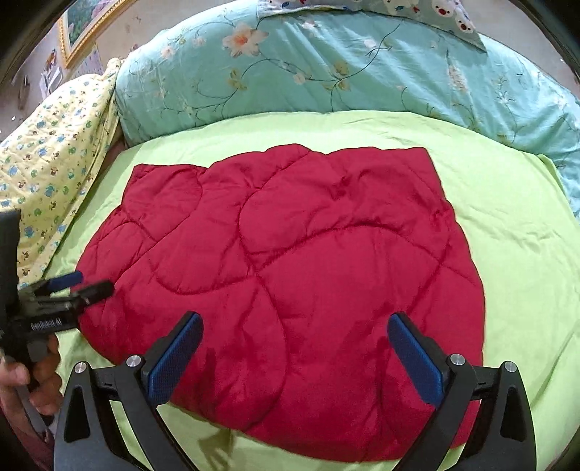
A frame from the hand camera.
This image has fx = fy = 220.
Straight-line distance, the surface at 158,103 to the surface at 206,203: 0.59 meters.
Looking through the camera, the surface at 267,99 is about 0.48 meters away.
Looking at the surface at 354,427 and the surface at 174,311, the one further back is the surface at 174,311.
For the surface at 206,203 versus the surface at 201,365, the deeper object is the surface at 206,203.
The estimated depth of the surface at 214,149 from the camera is 0.48 meters.
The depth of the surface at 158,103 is 0.50 meters.
